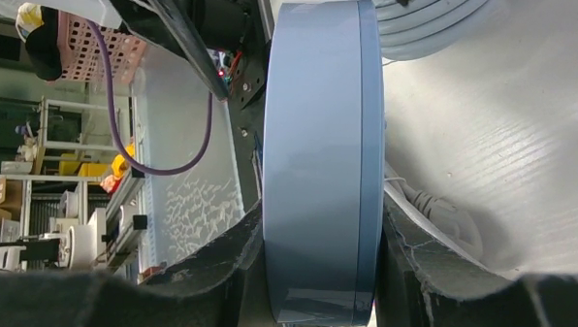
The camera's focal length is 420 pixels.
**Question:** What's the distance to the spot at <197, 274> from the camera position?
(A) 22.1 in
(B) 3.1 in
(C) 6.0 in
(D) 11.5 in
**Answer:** (B)

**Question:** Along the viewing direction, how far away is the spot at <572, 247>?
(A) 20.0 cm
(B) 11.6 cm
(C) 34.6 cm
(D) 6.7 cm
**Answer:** (A)

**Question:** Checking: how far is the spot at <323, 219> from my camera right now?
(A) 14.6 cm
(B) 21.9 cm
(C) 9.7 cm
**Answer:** (C)

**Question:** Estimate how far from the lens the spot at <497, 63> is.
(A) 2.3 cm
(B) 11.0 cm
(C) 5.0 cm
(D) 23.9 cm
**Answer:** (D)

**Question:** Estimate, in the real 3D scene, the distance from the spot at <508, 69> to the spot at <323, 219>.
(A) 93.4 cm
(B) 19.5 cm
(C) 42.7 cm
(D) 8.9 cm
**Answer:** (B)

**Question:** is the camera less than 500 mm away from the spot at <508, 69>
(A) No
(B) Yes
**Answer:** (B)

